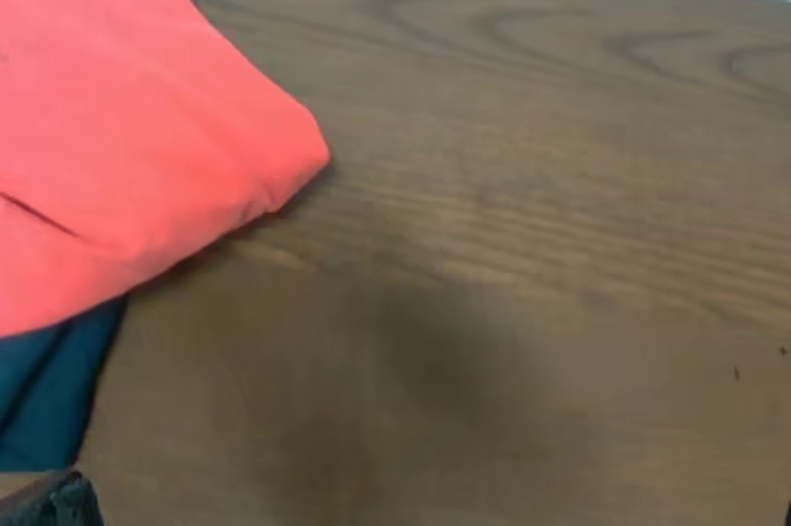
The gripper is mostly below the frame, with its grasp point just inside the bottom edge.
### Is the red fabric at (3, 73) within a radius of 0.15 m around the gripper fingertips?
no

